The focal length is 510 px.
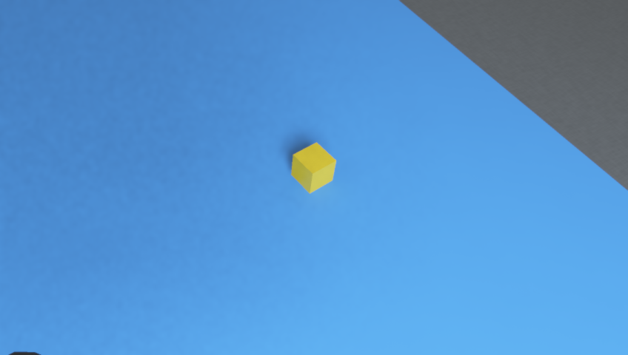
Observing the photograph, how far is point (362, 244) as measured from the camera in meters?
0.35

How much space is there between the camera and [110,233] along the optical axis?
0.34 metres

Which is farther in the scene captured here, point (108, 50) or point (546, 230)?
point (108, 50)

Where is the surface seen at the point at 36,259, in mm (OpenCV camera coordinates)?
(-172, 51, 318)

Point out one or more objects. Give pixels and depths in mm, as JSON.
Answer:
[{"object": "block", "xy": [312, 167], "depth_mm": 361}]

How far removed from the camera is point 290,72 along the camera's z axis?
464 millimetres

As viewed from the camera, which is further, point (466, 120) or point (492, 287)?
point (466, 120)

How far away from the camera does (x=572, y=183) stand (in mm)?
406

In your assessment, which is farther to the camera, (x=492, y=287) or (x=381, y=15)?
(x=381, y=15)

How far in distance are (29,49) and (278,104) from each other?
226mm

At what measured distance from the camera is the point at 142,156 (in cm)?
38.1

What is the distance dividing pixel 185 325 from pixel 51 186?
0.14 m

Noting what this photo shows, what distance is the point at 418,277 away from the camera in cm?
33.6

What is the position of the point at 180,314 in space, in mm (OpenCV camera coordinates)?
(-79, 81, 304)

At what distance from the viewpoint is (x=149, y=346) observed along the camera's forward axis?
0.951ft

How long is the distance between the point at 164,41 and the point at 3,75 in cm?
13.5

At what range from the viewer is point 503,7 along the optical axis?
6.204 ft

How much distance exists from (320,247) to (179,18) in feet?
0.95
